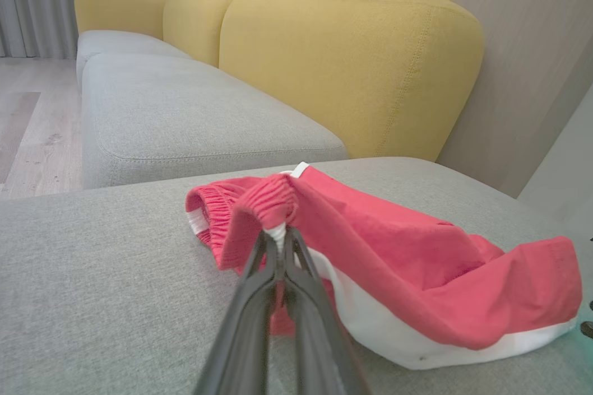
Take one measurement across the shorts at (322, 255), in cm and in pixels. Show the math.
Real span ≈ 31.6 cm
Edge pixels: (189, 217), (571, 326)
Apparent span = √((571 − 189)² + (326 − 217)²) = 397 px
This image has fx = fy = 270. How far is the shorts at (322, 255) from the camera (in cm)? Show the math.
Distance = focal length × real span / apparent span = 270 × 31.6 / 397 = 21.5 cm
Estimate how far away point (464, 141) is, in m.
0.779
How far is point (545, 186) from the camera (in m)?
0.850
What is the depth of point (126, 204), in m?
0.252
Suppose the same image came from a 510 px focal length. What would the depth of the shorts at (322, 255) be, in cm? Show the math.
Distance = focal length × real span / apparent span = 510 × 31.6 / 397 = 40.6 cm
